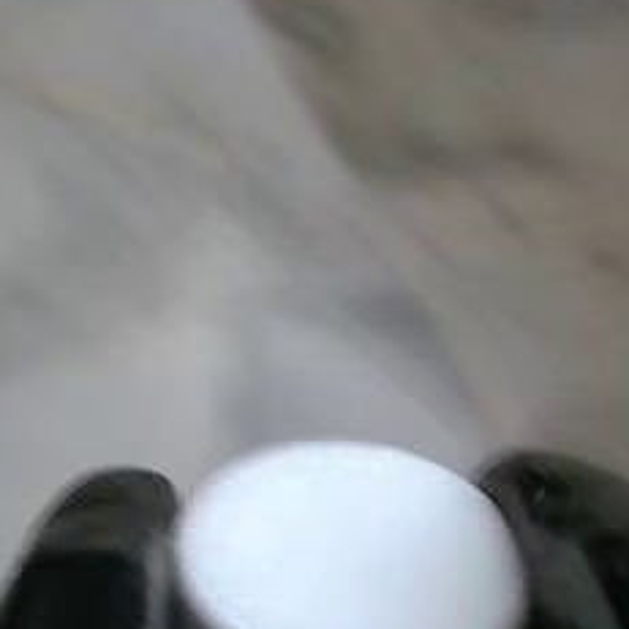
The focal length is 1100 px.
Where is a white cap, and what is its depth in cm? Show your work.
Location: (349, 578)
Edge pixels: (186, 623), (521, 623)
Apparent size = 521 - 186 = 335 px
Real size ≈ 2.4 cm
Depth = focal length × real size / apparent size = 1100 × 2.4 / 335 = 7.9 cm
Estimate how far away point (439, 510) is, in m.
0.088
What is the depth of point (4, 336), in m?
0.828
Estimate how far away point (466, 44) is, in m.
0.909
